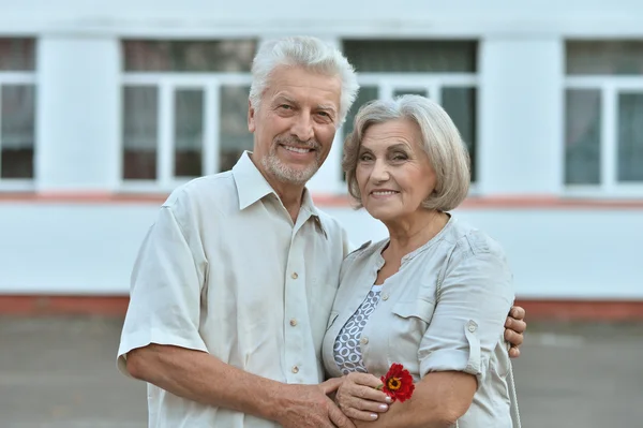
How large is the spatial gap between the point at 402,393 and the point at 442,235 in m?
0.54

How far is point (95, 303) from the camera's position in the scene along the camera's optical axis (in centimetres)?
1373

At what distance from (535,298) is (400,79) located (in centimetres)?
321

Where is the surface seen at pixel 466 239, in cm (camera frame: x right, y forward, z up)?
(41, 307, -7)

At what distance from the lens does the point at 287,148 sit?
10.8 ft

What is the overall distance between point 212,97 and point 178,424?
10965 mm

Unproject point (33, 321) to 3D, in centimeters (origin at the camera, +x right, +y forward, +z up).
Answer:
(-355, 1343, -132)

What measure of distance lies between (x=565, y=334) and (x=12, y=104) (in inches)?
295

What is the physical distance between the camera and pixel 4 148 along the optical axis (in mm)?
14000

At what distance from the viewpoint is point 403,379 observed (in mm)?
2850

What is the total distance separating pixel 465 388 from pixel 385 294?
404 mm

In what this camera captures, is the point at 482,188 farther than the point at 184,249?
Yes

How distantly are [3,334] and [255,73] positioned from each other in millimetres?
10088

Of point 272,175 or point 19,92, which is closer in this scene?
point 272,175

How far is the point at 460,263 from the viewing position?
9.84 feet

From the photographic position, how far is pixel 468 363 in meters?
2.85

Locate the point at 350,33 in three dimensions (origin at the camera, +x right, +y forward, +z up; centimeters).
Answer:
(37, 1352, 224)

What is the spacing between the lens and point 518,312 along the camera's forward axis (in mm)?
3131

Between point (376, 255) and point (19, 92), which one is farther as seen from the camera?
point (19, 92)

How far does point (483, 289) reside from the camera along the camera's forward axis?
293 cm

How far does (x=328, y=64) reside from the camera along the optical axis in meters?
3.25
